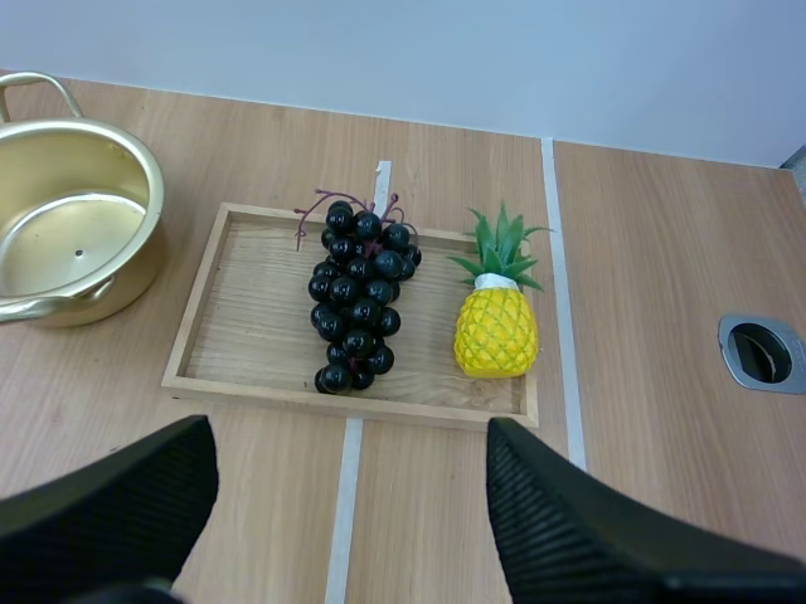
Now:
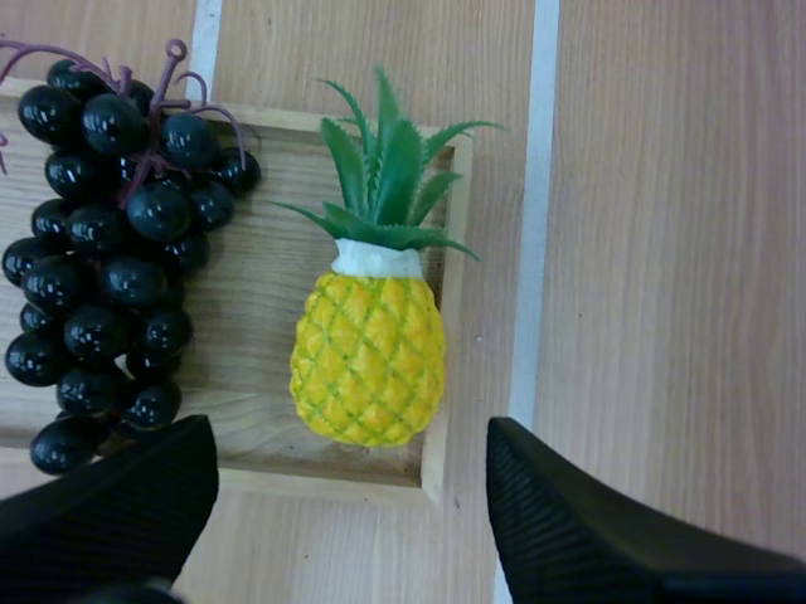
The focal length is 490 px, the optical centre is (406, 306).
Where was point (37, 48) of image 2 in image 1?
[334, 193]
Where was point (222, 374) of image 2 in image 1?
[401, 361]
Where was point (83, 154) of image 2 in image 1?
[348, 239]
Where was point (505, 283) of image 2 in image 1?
[551, 320]
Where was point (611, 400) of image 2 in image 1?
[621, 384]
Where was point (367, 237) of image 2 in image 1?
[497, 271]
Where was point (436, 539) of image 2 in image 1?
hidden
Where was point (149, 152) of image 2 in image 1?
[374, 242]
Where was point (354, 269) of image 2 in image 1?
[492, 285]
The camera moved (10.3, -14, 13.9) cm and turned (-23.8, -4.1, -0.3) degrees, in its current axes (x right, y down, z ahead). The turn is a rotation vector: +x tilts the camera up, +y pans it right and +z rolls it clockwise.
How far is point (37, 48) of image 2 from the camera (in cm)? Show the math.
Match in image 1: (334, 193)
Lens distortion: small
Without the rotation = (334, 193) rotated by (23.8, 4.1, 0.3) degrees = (360, -58)
Disparity in x = 360 − 37 = 323 px
Pixels from centre = 360 − 406 = -46 px
Depth = (focal length × move right − pixels from centre × move ahead) / disparity = (490 × 10.3 − (-46) × 13.9) / 323 = (5047 − (-639.4)) / 323 = 5686.4 / 323 = 17.6 cm
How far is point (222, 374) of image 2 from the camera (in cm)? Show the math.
Match in image 1: (401, 361)
Lens distortion: small
Without the rotation = (401, 361) rotated by (23.8, 4.1, 0.3) degrees = (437, 152)
Disparity in y = 152 − 374 = -222 px
Pixels from centre = 152 − 306 = -154 px
Depth = (focal length × move down − pixels from centre × move ahead) / disparity = (490 × (-14) − (-154) × 13.9) / (-222) = (-6860 − (-2140.6)) / (-222) = -4719.4 / (-222) = 21.3 cm
